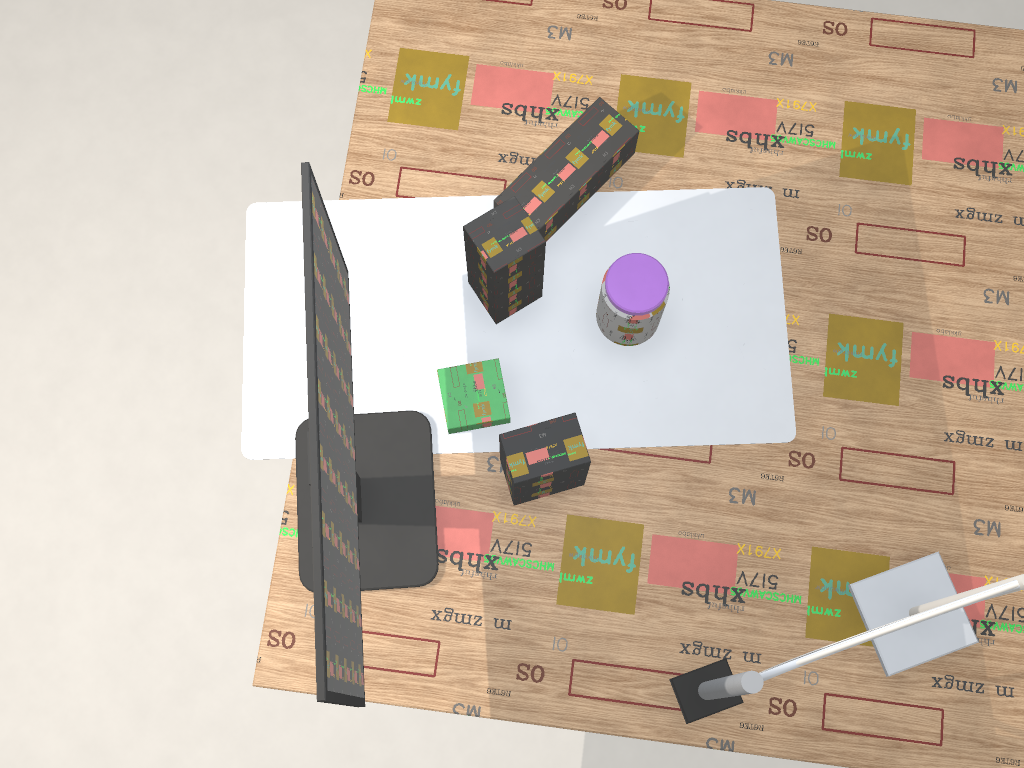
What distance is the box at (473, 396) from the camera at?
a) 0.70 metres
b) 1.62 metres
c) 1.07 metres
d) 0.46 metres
b
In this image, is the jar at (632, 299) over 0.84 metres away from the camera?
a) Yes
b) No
a
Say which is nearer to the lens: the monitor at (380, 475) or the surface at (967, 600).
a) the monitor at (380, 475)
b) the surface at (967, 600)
b
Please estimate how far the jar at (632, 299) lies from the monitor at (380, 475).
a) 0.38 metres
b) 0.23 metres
a
